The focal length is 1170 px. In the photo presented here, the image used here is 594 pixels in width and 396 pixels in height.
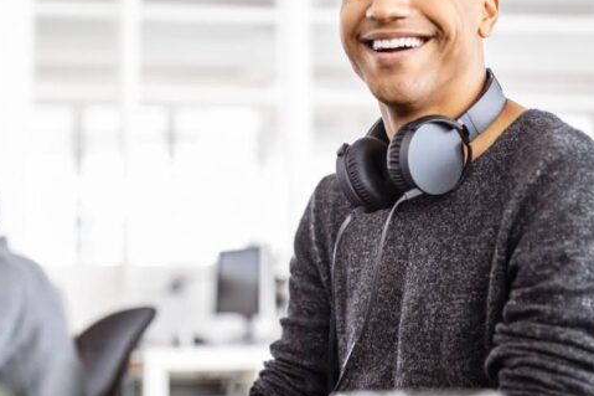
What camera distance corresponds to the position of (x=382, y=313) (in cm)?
131

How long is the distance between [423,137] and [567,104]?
6.18m

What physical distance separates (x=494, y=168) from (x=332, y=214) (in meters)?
0.29

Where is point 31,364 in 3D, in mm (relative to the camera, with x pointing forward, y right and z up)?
(2552, -572, -359)

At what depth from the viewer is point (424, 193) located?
1.24 metres

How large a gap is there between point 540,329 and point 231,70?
36.6 ft

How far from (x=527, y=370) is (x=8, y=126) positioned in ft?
17.5

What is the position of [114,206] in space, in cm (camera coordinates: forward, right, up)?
(656, -101, -5)

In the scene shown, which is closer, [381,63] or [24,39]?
[381,63]

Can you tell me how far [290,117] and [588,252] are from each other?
18.4 feet

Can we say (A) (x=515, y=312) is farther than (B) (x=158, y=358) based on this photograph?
No

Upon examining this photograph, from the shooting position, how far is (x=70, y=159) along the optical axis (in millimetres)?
10181

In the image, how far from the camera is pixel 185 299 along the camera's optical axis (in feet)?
19.3

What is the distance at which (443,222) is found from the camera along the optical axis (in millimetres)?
1268

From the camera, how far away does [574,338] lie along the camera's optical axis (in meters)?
1.00

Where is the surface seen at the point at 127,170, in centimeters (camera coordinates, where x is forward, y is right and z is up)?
(639, -92, 15)

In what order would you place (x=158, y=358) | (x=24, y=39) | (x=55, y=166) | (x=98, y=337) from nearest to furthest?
(x=98, y=337), (x=158, y=358), (x=24, y=39), (x=55, y=166)

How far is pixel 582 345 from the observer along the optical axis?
1.01 meters

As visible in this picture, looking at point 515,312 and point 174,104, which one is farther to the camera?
point 174,104

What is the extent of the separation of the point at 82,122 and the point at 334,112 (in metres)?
2.74

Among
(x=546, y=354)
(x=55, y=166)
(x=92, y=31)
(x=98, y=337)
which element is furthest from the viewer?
(x=92, y=31)

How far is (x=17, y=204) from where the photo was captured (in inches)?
238

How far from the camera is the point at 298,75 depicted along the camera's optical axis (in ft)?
22.0
